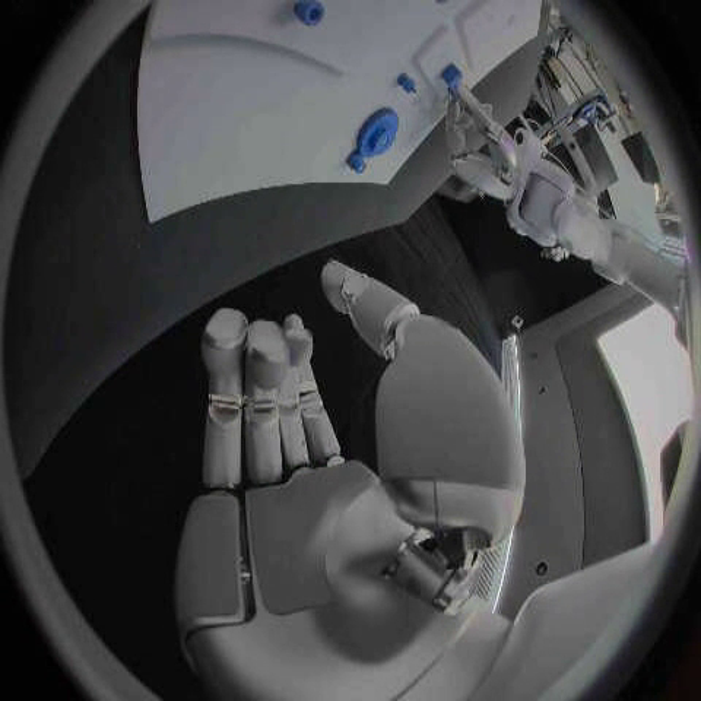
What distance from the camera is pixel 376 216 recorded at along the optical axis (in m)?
0.503

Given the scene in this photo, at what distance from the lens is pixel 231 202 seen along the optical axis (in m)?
0.161

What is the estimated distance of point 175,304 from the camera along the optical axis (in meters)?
0.205

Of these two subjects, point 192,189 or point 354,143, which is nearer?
point 192,189

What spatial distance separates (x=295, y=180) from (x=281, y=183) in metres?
0.021

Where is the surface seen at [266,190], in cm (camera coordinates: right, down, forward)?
(-8.8, -14.3, 18.4)

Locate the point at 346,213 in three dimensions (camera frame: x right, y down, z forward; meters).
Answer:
(0.004, -0.227, 0.375)

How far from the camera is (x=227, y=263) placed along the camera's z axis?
0.774 ft

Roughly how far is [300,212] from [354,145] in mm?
113

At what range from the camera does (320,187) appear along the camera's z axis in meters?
0.246

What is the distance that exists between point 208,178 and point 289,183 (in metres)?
0.099

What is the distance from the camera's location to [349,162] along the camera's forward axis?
21.5cm

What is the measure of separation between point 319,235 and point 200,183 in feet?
0.932

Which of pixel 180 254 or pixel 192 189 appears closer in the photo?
pixel 192 189

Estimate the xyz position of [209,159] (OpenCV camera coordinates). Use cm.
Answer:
(-10.4, -11.6, 10.2)

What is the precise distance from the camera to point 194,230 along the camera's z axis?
0.151m

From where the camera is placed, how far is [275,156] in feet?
0.479

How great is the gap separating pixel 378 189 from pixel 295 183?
0.241 metres

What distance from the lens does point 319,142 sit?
0.532 feet
